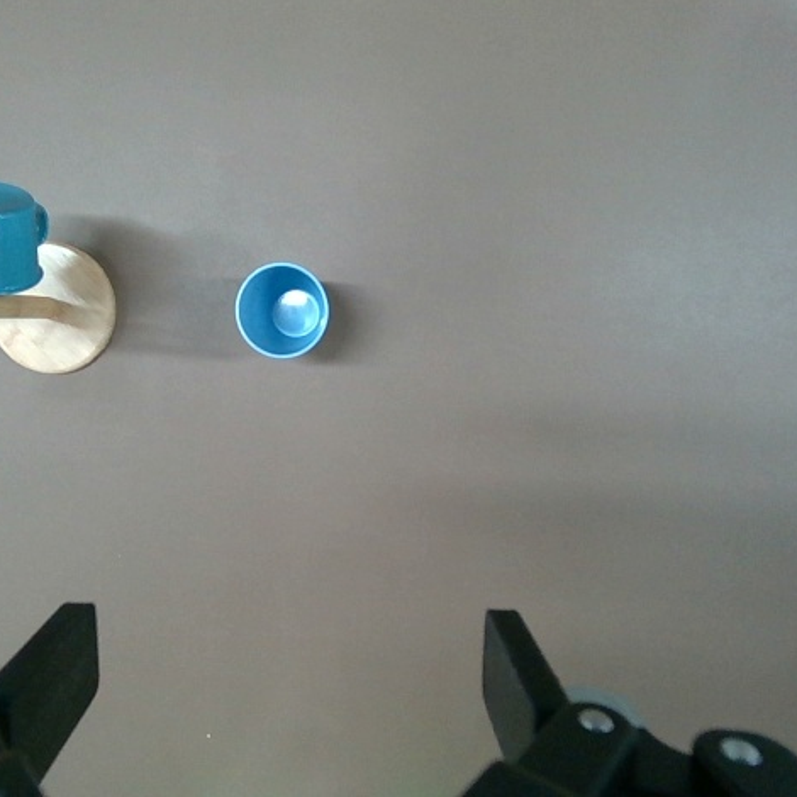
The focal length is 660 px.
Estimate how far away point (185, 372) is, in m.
0.666
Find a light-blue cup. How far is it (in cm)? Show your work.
Pixel: (282, 304)
Endpoints: (282, 263), (282, 358)
Apparent size = 358 − 263 = 95 px
True size ≈ 8.3 cm
Depth = focal length × true size / apparent size = 660 × 8.3 / 95 = 57.7 cm
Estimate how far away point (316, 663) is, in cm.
69.1
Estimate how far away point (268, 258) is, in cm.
64.8
